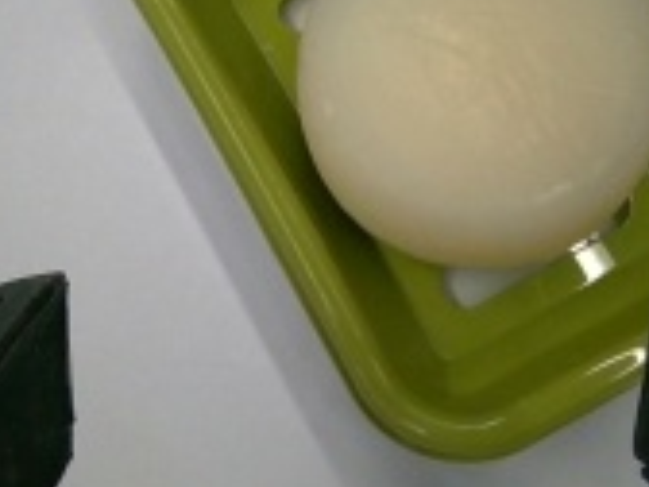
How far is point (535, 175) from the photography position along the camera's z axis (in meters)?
0.14

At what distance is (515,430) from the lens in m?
0.14

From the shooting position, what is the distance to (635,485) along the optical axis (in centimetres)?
17.3

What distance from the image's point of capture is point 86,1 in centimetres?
19.7

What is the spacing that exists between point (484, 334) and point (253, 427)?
52 mm

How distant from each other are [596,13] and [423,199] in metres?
0.04

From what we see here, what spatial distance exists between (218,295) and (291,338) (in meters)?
0.02

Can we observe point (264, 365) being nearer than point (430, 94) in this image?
No

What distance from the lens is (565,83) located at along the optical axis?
14.2cm

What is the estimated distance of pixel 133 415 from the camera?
178 millimetres

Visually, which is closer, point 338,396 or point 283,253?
point 283,253

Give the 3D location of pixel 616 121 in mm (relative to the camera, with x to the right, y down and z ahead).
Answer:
(48, -20, 141)

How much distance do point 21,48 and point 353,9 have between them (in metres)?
0.09

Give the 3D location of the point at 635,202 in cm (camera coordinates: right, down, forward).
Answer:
(6.4, -0.8, 17.7)

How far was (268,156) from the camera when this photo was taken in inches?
6.05

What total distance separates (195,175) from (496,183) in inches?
2.91

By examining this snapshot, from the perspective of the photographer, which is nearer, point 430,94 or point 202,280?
point 430,94

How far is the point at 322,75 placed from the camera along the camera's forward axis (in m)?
0.15

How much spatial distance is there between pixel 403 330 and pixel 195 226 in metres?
0.05

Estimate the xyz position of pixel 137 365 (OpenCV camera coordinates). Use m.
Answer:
(-0.041, 0.026, 0.180)

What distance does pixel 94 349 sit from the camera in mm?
181
